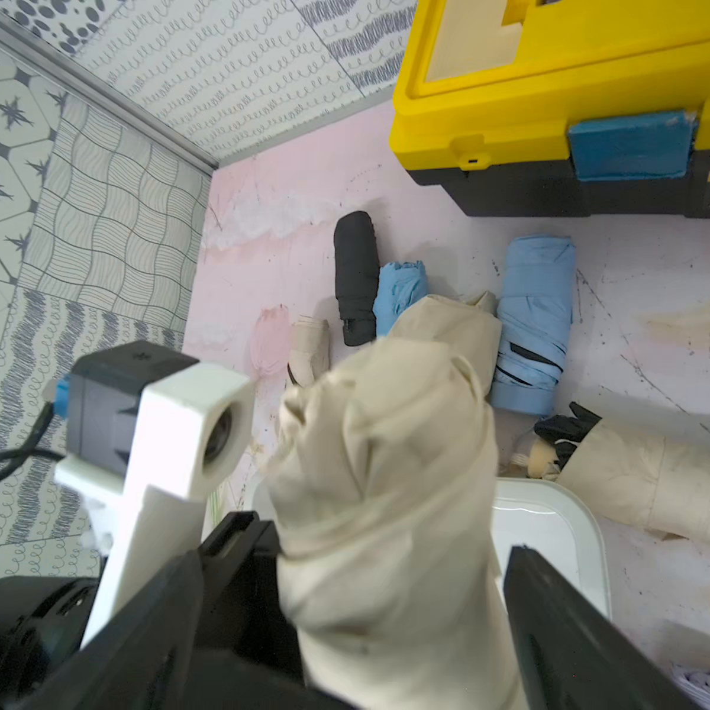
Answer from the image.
**Q: in the tool frame, how should the end effector translate to align with the yellow-lidded black toolbox near (569, 107)?**
Right by 13.8 centimetres, up by 10.3 centimetres

**How much approach distance remains between the fingertips and the yellow-lidded black toolbox near (569, 107)?**
22.9 centimetres

